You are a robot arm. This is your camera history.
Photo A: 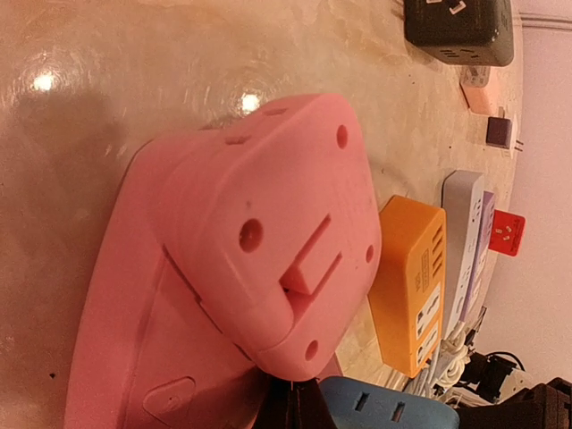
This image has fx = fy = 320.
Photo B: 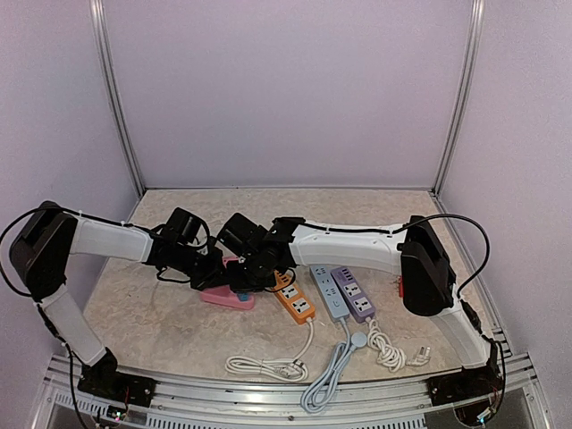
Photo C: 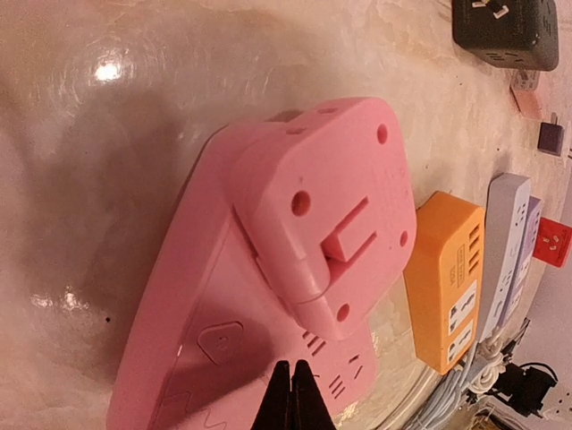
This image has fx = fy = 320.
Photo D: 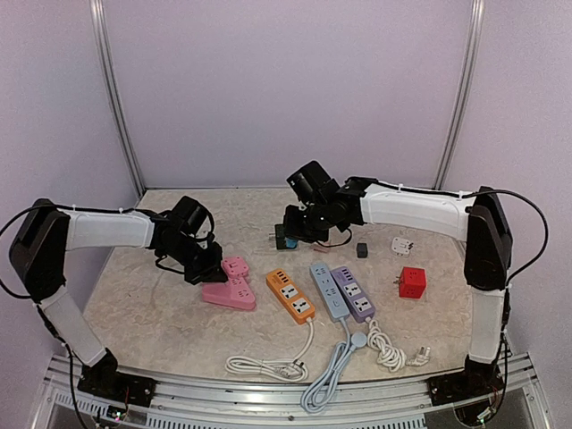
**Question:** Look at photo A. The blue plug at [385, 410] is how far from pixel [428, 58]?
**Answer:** 205 mm.

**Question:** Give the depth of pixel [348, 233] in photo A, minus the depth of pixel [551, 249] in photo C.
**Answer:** -259 mm.

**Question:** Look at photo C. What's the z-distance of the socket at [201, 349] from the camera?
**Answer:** 79 mm.

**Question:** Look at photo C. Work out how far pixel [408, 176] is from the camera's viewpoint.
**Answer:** 99 mm.

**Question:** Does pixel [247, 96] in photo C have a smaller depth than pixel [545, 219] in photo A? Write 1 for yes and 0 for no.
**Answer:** 1

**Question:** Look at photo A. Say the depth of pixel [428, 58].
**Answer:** 181 mm.

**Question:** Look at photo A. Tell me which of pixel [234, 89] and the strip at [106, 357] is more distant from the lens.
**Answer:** Pixel [234, 89].

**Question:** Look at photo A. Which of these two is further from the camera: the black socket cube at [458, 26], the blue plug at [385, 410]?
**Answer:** The black socket cube.

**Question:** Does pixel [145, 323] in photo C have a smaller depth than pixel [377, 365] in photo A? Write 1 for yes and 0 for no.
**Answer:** 1

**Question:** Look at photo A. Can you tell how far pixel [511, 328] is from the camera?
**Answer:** 628 mm.

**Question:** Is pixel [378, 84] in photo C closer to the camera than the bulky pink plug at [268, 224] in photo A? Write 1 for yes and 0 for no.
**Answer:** 0

